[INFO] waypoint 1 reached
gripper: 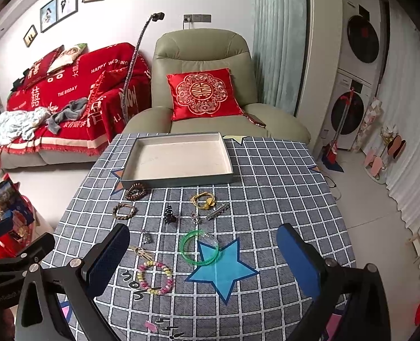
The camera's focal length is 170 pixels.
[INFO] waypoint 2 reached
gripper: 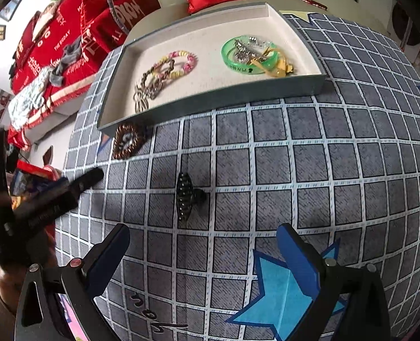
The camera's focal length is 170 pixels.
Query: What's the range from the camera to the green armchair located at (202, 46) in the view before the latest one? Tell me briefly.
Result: That's 1025 millimetres.
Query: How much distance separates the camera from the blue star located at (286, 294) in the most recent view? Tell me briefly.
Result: I'd estimate 123 millimetres.
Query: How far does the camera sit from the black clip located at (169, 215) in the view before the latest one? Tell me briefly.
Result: Roughly 352 millimetres from the viewpoint.
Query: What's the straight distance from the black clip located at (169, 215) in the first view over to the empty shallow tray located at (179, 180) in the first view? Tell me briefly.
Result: That's roughly 101 millimetres.
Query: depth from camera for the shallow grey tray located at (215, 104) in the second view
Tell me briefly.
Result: Roughly 181 millimetres.
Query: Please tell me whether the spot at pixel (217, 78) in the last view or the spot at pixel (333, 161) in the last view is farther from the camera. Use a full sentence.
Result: I'd go with the spot at pixel (217, 78) in the last view.
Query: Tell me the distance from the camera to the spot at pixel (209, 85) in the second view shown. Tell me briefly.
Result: 199 millimetres or so.
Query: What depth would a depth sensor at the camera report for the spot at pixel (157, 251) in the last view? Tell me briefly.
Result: Maybe 171 millimetres.
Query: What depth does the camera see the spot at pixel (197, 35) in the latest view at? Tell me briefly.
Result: Roughly 242 millimetres from the viewpoint.
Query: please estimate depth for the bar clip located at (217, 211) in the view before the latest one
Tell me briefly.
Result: The depth is 385 millimetres.
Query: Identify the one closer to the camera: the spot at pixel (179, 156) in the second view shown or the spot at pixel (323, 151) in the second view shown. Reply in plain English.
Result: Should be the spot at pixel (323, 151) in the second view shown.
